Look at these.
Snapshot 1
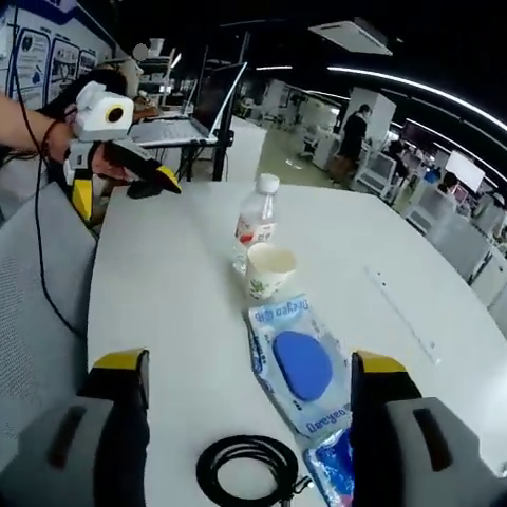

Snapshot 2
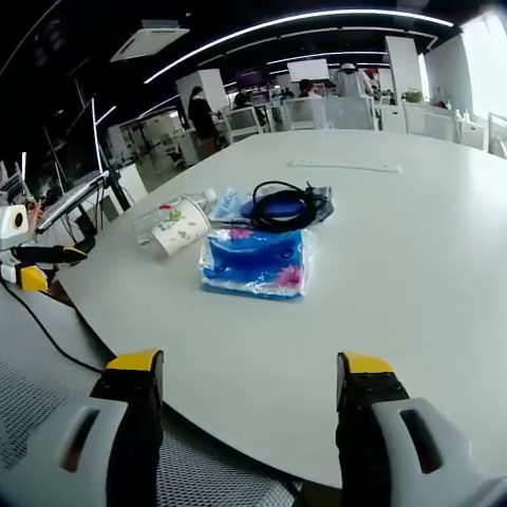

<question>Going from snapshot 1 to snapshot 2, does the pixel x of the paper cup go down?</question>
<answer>yes</answer>
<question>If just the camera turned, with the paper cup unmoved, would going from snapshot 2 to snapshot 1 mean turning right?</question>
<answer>no</answer>
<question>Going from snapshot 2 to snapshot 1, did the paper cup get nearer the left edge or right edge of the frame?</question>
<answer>right edge</answer>
